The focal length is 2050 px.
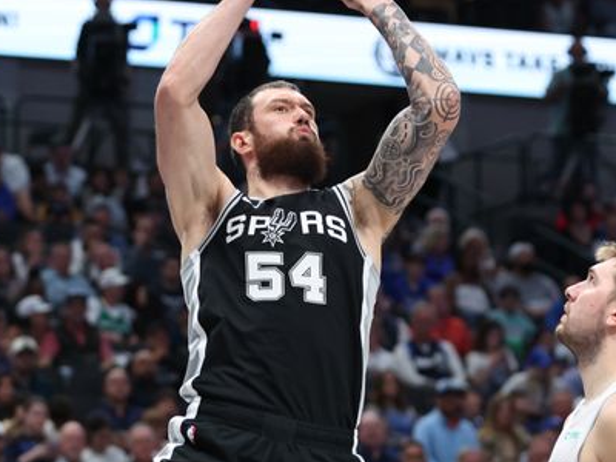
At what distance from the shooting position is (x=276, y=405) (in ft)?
20.9

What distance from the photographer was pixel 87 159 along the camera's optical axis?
2231 centimetres

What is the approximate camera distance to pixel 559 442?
18.1ft

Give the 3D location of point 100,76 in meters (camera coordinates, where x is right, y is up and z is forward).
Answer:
(-2.22, 1.66, 21.98)

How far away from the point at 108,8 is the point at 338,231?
619 inches

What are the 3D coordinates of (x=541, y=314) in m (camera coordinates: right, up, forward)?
(2.37, -0.85, 20.88)

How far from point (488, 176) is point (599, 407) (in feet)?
74.2

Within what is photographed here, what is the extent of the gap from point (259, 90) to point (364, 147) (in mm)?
22244

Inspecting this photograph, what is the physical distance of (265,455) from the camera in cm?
632

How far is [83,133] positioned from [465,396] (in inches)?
275

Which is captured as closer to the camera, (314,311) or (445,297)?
(314,311)

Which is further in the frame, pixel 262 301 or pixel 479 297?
pixel 479 297

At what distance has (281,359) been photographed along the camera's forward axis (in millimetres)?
6408

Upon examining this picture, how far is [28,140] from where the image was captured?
24.2 metres

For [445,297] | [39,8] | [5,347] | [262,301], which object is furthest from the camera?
[39,8]

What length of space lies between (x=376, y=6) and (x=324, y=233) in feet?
2.69

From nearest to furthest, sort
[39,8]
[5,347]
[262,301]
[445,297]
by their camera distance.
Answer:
[262,301]
[5,347]
[445,297]
[39,8]

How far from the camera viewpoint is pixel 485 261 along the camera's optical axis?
2142 centimetres

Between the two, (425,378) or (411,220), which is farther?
(411,220)

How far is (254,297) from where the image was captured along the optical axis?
6496 millimetres

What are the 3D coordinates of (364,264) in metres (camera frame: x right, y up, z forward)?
(0.18, -0.11, 6.67)

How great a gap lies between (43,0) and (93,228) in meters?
6.71

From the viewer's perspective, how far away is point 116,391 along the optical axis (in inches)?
635
